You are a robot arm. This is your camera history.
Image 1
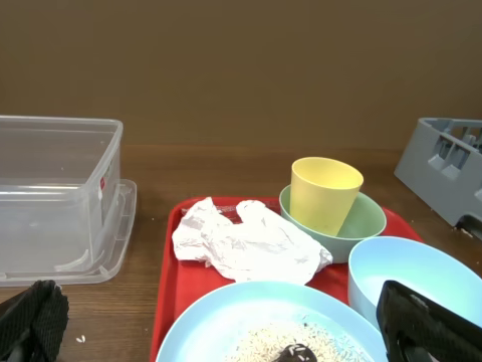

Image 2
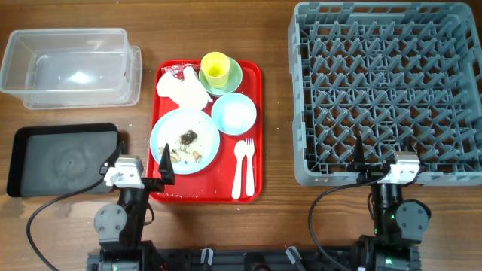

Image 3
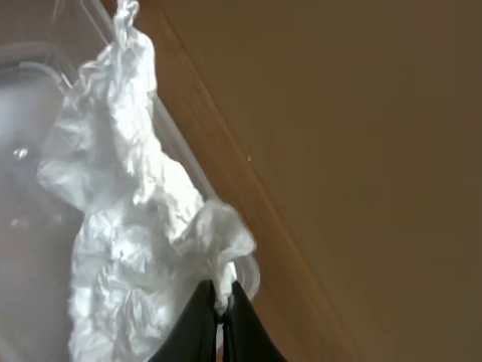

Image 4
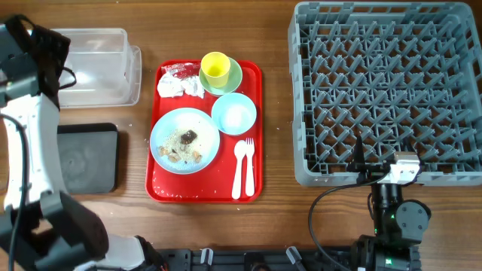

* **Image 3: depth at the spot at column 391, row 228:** 40 centimeters
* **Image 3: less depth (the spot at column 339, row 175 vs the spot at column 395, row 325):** the spot at column 339, row 175
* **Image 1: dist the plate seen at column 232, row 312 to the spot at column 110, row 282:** 12 centimeters
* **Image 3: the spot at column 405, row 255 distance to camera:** 41 centimeters
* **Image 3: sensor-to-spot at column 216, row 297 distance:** 8 centimeters
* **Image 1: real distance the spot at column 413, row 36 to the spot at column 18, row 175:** 67 centimeters
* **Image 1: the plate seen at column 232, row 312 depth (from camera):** 29 centimeters
